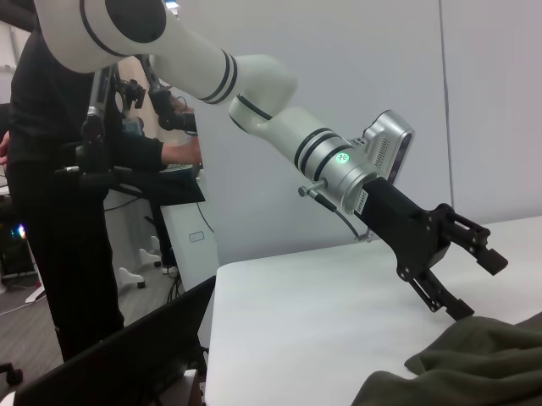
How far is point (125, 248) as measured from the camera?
2899mm

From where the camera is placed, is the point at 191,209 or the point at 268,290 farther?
the point at 191,209

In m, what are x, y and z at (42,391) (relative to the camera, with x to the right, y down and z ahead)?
(-0.273, 0.219, 0.608)

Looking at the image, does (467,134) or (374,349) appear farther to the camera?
(467,134)

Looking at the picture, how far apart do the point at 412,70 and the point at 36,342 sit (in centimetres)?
223.7

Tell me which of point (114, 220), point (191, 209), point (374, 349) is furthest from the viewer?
point (114, 220)

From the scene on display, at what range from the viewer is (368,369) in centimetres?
46.2

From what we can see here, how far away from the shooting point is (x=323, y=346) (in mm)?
514

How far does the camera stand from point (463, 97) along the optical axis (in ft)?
2.751

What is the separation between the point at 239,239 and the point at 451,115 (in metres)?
0.406

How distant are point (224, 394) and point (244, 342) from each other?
0.097 meters

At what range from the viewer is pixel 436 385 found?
38.8 cm

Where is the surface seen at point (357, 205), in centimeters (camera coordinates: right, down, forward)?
(8.9, 0.1, 55.8)

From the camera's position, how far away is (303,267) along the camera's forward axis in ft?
2.525

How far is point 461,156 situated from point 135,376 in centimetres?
62.0

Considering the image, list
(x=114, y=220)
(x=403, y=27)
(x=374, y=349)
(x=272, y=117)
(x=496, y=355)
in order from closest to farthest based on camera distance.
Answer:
(x=496, y=355) → (x=374, y=349) → (x=272, y=117) → (x=403, y=27) → (x=114, y=220)

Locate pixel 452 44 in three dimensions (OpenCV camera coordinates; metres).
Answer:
(0.280, -0.255, 0.820)

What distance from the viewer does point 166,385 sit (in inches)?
33.55

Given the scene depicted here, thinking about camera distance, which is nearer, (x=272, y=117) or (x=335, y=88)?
(x=272, y=117)

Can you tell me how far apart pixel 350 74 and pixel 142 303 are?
211.4cm

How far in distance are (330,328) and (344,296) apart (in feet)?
0.294

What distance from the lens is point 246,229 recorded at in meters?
0.867

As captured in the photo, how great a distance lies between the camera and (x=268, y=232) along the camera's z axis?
34.22 inches
